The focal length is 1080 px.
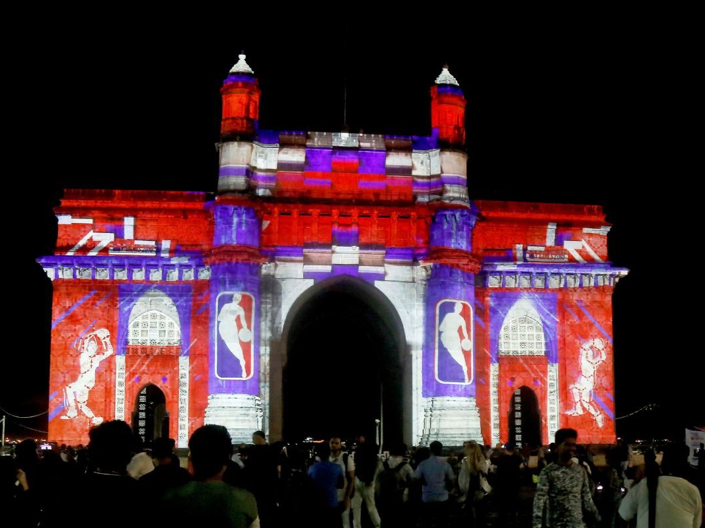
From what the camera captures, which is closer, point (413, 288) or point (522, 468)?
point (522, 468)

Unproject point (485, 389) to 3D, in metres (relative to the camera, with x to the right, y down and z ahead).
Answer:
(5.08, 4.79, 41.29)

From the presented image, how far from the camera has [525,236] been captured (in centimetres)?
4291

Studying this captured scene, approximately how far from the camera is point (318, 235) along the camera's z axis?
4082 centimetres

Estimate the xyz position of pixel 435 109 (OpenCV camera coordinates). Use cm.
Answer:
(322, -604, 4205)

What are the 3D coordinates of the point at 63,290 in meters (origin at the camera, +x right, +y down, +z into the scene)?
(-10.81, 1.00, 40.45)

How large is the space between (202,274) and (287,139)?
6074mm

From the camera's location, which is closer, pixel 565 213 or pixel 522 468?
pixel 522 468

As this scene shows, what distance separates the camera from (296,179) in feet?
135

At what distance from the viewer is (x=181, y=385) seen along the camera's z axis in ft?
132

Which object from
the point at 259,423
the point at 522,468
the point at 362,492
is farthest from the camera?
the point at 259,423

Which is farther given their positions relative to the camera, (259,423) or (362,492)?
(259,423)

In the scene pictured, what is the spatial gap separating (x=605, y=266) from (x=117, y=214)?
62.6 ft

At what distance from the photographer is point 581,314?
139 ft

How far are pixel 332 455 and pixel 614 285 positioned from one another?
26.9m

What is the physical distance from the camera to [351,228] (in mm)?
40938

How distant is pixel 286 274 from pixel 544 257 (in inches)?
408

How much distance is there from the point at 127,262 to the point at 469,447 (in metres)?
24.5

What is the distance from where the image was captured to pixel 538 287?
42.3m

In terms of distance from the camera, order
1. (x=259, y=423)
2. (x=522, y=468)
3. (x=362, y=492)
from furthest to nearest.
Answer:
(x=259, y=423)
(x=522, y=468)
(x=362, y=492)

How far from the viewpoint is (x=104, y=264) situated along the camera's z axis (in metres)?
40.4

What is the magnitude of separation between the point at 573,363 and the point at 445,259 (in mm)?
6923

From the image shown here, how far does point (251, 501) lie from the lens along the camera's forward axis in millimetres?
7390
